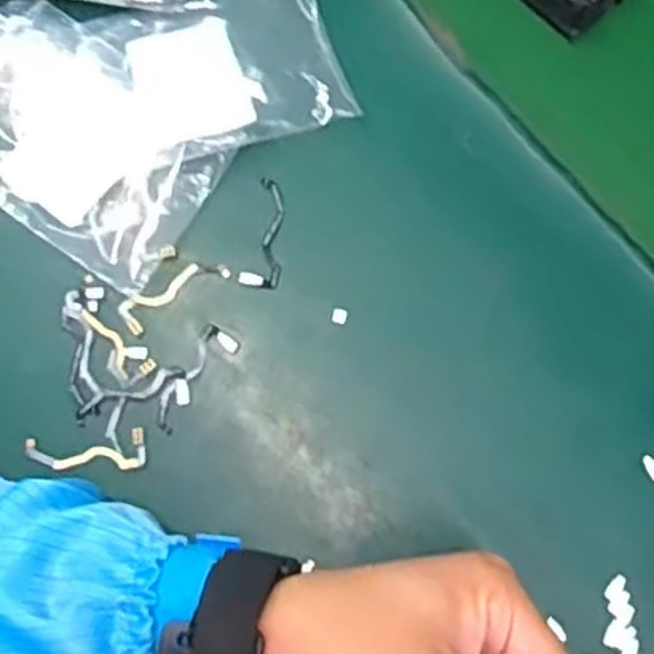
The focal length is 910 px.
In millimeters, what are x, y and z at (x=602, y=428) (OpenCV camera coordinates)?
(124, 46, 410)

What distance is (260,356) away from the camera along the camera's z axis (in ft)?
1.389

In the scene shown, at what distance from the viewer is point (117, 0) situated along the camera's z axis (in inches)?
17.86

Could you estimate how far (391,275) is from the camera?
0.429 m

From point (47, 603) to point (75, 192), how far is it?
205mm

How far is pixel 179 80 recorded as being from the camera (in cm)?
44.9

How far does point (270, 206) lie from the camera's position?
0.438 metres

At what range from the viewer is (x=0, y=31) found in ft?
1.510

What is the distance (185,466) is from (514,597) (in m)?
0.163

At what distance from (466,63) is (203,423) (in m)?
0.219

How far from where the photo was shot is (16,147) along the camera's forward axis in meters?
0.450

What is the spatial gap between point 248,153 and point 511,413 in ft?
0.575

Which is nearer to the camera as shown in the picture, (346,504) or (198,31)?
(346,504)

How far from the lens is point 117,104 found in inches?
17.75

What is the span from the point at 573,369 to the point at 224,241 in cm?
17.4

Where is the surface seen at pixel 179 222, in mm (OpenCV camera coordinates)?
(-71, -50, 437)

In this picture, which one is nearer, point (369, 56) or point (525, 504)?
point (525, 504)

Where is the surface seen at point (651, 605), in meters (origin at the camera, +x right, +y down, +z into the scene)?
(0.140, 0.120, 0.392)

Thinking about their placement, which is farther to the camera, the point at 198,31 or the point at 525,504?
the point at 198,31

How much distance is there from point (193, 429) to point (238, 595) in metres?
0.119

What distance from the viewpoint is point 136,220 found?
43.6 cm
